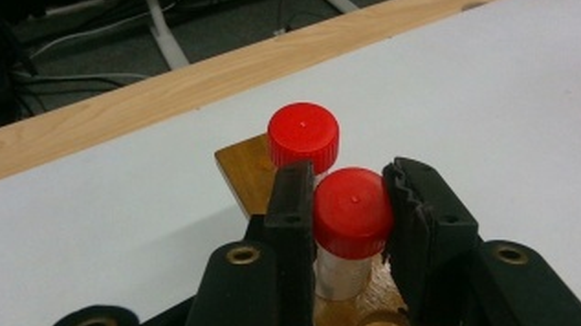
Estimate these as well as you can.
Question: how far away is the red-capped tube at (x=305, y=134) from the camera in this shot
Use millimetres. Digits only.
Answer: 100

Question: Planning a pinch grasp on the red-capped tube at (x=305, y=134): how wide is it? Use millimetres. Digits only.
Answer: 17

